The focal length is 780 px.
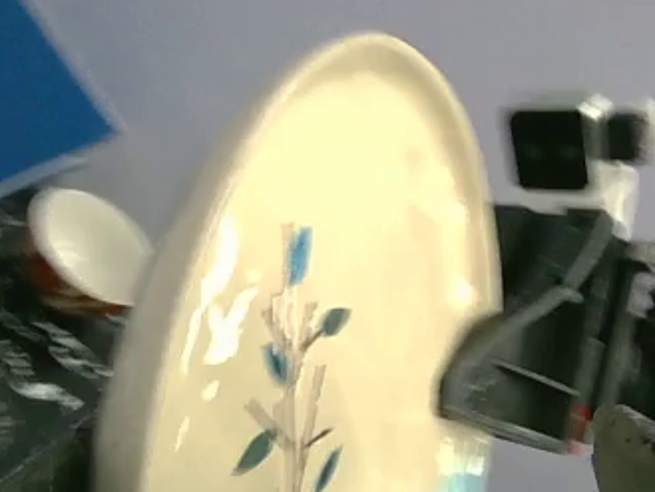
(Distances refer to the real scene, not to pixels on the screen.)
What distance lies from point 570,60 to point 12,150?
494 millimetres

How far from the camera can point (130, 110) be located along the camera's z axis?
32.86 inches

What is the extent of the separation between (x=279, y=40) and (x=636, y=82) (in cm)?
33.7

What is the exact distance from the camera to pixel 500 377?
28.2 centimetres

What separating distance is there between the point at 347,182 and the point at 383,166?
0.021 meters

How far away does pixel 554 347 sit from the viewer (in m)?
0.311

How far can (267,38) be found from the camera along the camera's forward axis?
775mm

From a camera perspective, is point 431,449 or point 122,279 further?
point 122,279

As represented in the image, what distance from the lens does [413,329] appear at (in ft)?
0.796

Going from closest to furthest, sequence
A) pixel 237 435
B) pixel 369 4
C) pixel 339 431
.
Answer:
pixel 237 435 → pixel 339 431 → pixel 369 4

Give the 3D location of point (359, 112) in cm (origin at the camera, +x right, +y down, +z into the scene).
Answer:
(0.8, -3.3, 19.7)

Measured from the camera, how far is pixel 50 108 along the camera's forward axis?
74.9 centimetres

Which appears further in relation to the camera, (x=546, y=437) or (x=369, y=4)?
(x=369, y=4)

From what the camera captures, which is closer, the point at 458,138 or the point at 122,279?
the point at 458,138

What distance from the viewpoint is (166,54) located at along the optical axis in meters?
0.805

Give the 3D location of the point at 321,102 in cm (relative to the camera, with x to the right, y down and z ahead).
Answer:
(-0.1, -3.2, 17.9)

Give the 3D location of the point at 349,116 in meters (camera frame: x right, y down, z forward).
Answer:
(0.006, -0.031, 0.193)

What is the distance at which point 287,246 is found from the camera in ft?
0.567

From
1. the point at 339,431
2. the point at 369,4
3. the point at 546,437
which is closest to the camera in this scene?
the point at 339,431

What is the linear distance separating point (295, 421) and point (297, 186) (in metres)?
0.053

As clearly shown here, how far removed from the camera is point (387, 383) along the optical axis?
0.748 ft

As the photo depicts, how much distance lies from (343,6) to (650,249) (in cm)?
49.1

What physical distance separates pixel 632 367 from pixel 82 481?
294mm
